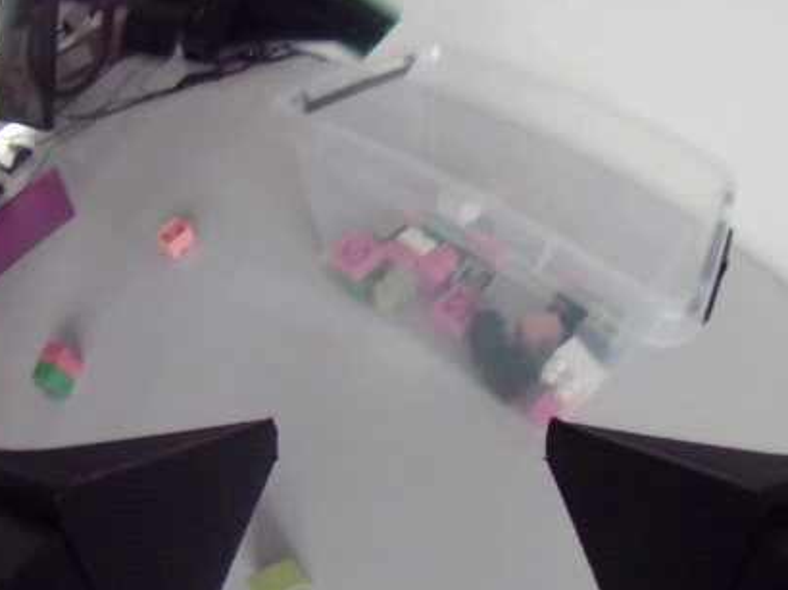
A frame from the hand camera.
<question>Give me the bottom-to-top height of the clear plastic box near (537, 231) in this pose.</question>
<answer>180 millimeters</answer>
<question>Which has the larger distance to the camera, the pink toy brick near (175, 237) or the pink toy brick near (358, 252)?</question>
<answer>the pink toy brick near (175, 237)</answer>
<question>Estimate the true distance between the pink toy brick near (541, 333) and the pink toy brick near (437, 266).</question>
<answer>73 millimeters</answer>
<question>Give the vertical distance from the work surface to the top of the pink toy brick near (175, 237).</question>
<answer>21 millimeters</answer>
